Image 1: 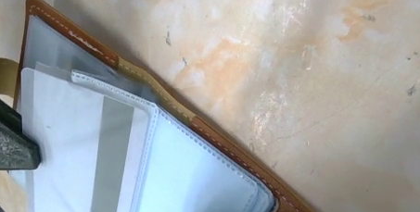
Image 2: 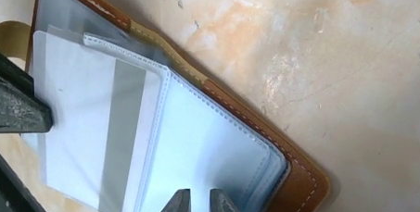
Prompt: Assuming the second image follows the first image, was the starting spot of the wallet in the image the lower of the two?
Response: Yes

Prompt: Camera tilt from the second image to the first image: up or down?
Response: Up

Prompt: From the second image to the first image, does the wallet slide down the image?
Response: Yes

